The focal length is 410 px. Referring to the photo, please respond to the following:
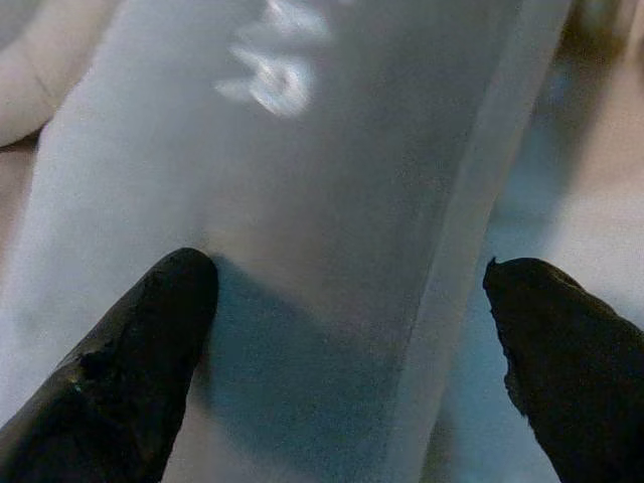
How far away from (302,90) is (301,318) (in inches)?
2.32

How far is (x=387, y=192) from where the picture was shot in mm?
101

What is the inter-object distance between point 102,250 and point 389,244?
3.15 inches

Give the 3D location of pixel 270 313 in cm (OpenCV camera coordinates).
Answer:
(-1.2, 1.7, 9.7)

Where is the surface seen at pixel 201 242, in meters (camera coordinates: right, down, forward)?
(-0.031, 0.000, 0.108)

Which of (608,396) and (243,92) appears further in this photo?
(243,92)

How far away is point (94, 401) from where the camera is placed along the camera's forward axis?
59mm

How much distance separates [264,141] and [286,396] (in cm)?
6.3

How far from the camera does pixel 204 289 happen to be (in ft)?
0.311

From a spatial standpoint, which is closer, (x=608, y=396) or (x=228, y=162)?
(x=608, y=396)

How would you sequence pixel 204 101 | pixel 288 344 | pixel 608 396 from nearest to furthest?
pixel 608 396 → pixel 288 344 → pixel 204 101

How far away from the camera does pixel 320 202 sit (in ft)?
0.327

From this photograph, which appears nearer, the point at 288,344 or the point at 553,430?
the point at 553,430

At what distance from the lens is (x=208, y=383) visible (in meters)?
0.097

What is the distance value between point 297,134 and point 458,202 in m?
0.045

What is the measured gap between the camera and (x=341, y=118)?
0.341 ft

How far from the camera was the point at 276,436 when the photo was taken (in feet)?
0.304

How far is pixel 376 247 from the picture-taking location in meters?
0.098

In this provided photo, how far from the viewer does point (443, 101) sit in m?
0.108

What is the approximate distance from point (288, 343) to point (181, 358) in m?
0.025

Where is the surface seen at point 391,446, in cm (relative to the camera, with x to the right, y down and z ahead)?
(1.6, 4.7, 9.5)

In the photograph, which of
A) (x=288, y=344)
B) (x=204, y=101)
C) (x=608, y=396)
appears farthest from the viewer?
(x=204, y=101)

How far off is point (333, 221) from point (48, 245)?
92 mm
